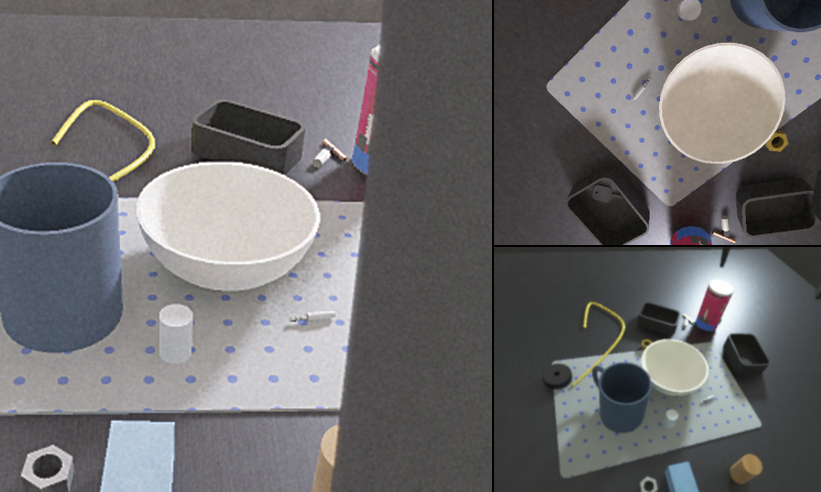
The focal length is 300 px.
What's the as-the-crow-flies distance from the nut at [779, 143] to the plug at [640, 88]?
about 8.0 inches
What's the as-the-crow-flies distance from the bowl at [722, 103] to pixel [721, 156]?
about 2.7 inches
What's the as-the-crow-flies distance from the cylinder at [690, 9] to the tray at [611, 214]?
about 12.1 inches
What's the as-the-crow-flies distance from pixel [525, 134] to pixel [770, 130]?
about 12.6 inches
What's the as-the-crow-flies distance from pixel [496, 99] to pixel [740, 215]?
about 14.8 inches
